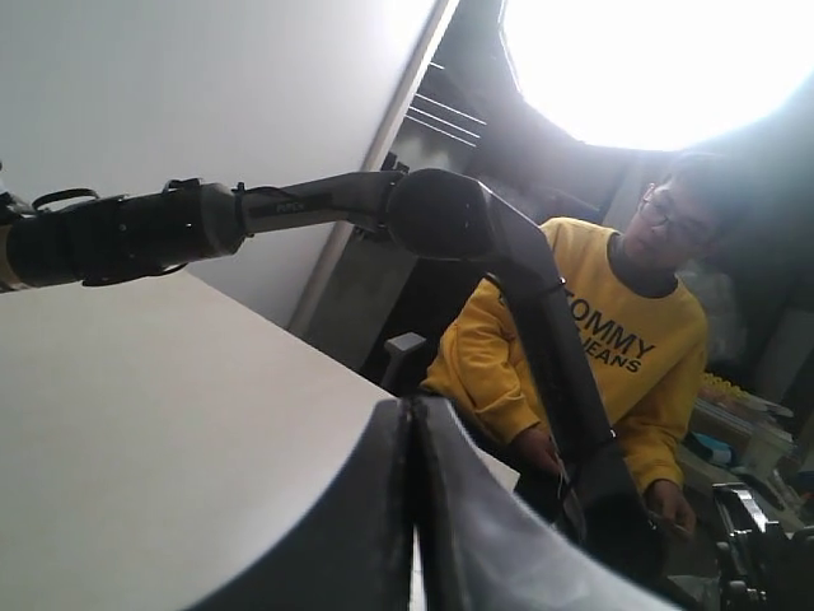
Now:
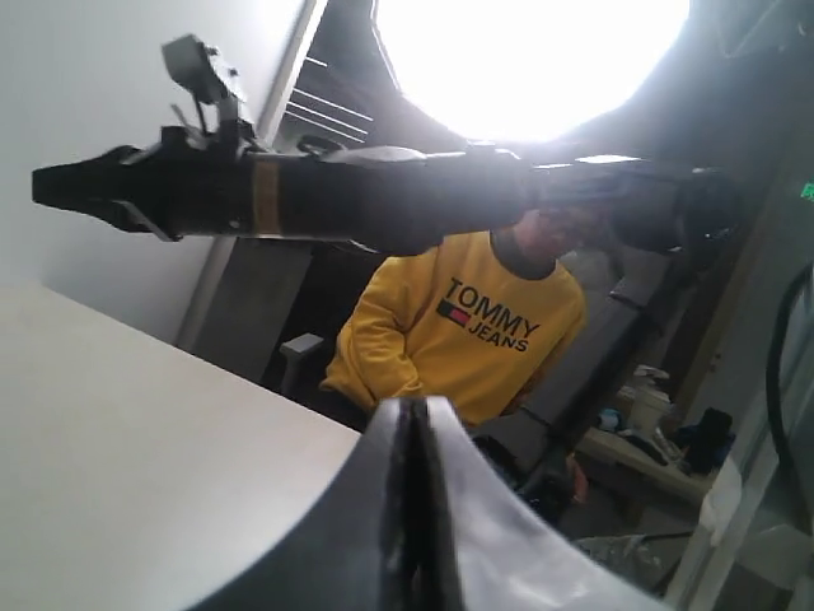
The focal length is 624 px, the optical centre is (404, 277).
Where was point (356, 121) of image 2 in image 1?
[470, 125]
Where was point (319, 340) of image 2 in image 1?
[422, 340]
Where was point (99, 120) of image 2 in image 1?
[240, 115]
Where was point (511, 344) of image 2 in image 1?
[622, 363]
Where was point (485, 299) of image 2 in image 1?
[597, 314]
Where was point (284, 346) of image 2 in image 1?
[388, 343]
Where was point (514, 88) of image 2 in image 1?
[644, 96]
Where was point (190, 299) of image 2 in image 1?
[303, 289]
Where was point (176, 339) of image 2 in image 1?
[288, 323]
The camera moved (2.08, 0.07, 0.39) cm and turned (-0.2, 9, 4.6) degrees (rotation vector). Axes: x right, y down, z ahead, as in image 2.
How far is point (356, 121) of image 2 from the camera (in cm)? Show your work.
Same point in image 1: (470, 125)
Lens distortion: small
Without the rotation = (470, 125) rotated by (0.2, -9, -4.6) degrees = (359, 122)
Disparity in x = 359 - 356 = 3 px, too small to triangulate
Estimated depth ≈ 320.4 cm
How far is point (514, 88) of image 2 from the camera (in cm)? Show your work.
Same point in image 1: (644, 96)
Lens distortion: small
Without the rotation = (644, 96) rotated by (0.2, -9, -4.6) degrees = (523, 88)
Disparity in x = 523 - 514 = 9 px, too small to triangulate
Estimated depth ≈ 176.0 cm
